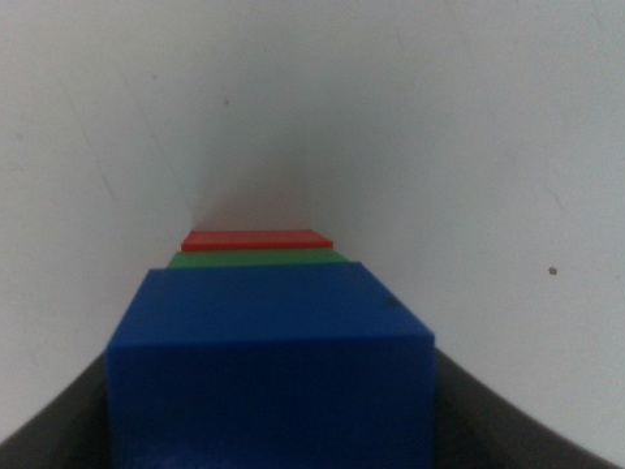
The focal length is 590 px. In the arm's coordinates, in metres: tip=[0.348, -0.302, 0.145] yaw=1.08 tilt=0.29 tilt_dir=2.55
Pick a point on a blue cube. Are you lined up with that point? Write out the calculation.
Blue cube: at (271, 358)
Where the gripper would land: (272, 379)
Error right in the picture ≈ -0.001 m
Error up in the picture ≈ 0.011 m
Picture right, in the arm's axes = (cos(yaw), sin(yaw)) = (cos(1.08), sin(1.08)) = (0.471, 0.882)
Picture up, in the arm's axes = (-sin(yaw), cos(yaw)) = (-0.882, 0.471)
Move = error right × picture right + error up × picture up = -0.001 × (0.471, 0.882) + 0.011 × (-0.882, 0.471) = (-0.010, 0.004) m
Goal = tip + move = (0.348, -0.302) + (-0.010, 0.004) = (0.338, -0.298) m
Length of the move = √((-0.010)² + 0.004²) = 0.011 m
Lined up (within 0.02 m)? 0.011 < 0.02, so yes
